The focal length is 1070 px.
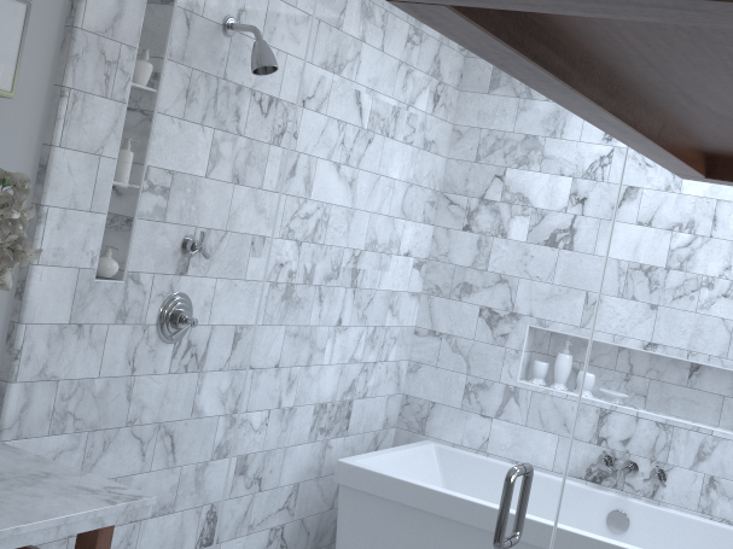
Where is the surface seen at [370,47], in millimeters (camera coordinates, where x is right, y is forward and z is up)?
(24, 6957, 1481)

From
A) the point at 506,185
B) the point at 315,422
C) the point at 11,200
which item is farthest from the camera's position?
the point at 506,185

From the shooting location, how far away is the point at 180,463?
5.38 meters

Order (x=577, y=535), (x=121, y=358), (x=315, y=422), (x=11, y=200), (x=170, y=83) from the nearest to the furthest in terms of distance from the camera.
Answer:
(x=11, y=200) < (x=577, y=535) < (x=121, y=358) < (x=315, y=422) < (x=170, y=83)

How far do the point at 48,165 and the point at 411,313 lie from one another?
12.8 ft

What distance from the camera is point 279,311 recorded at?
5.92 m

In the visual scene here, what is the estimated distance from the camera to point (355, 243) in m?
6.41

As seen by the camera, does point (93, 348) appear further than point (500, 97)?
No

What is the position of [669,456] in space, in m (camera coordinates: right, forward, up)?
(1.68, 5.87, -1.01)

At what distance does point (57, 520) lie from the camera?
233 centimetres

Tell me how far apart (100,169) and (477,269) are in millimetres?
2331

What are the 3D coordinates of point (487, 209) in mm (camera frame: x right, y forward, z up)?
(781, 6877, 422)

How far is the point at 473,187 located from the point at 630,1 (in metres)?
6.65

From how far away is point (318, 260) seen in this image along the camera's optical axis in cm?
619

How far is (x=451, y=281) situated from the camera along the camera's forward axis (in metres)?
6.70

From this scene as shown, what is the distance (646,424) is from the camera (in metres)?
5.97

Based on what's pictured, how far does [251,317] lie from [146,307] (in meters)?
0.55

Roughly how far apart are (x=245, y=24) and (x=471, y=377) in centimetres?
253

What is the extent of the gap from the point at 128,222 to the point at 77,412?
3.58ft

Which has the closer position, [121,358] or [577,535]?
[577,535]

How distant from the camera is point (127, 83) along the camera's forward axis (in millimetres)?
6278

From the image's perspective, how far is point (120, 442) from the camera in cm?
534

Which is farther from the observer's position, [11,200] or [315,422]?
[315,422]
